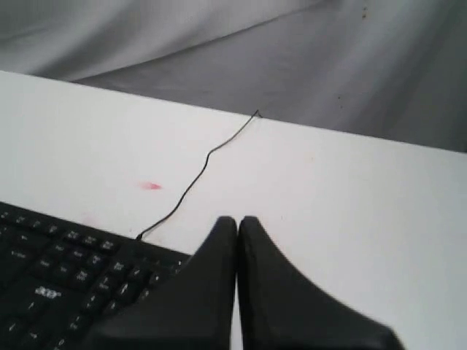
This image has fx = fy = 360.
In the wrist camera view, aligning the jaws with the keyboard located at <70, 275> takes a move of 137 millimetres to the left and 124 millimetres down.
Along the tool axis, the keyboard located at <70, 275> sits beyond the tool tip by 154 millimetres.
